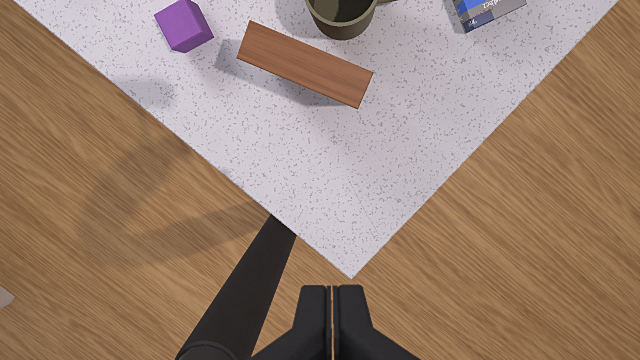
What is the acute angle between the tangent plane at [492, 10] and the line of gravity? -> 90°
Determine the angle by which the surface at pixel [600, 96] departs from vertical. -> 90°
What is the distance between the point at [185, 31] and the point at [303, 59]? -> 167 mm
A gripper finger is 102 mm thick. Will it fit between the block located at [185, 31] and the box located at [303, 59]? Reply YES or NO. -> NO
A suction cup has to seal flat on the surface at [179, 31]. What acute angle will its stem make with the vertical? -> 0°
